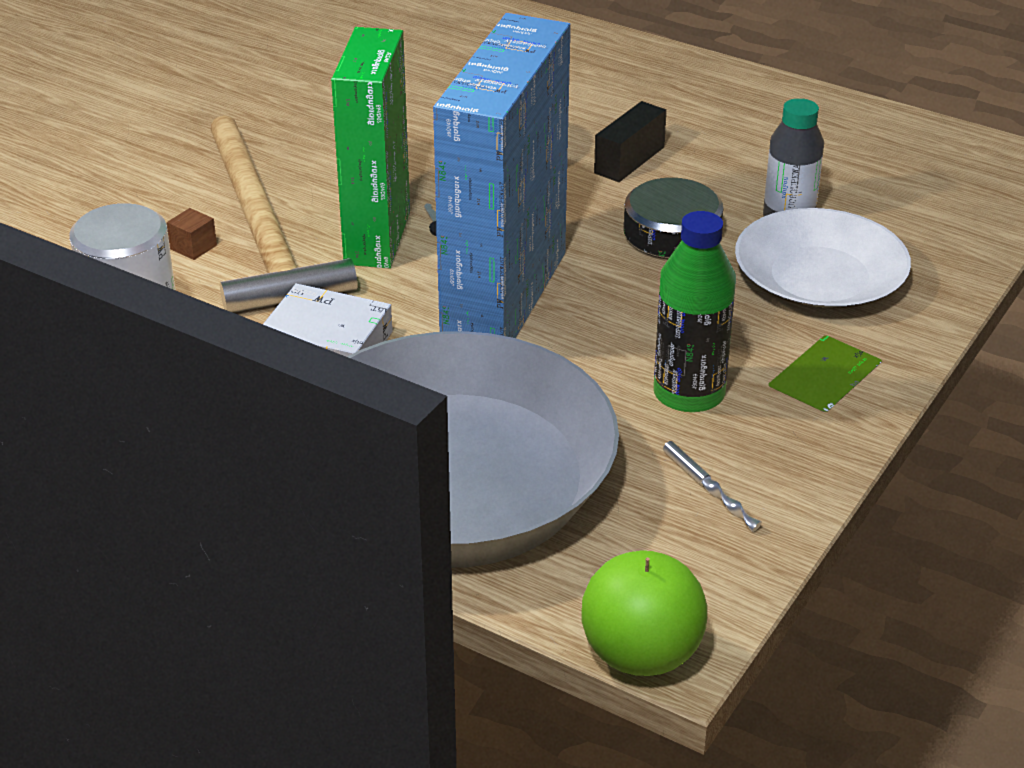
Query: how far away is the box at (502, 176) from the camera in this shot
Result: roughly 1.35 m
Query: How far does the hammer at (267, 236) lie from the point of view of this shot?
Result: roughly 1.55 m
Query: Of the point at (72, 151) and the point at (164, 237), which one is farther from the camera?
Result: the point at (72, 151)
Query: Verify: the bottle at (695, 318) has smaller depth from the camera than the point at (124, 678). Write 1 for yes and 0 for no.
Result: 0
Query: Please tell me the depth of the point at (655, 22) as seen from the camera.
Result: roughly 3.34 m
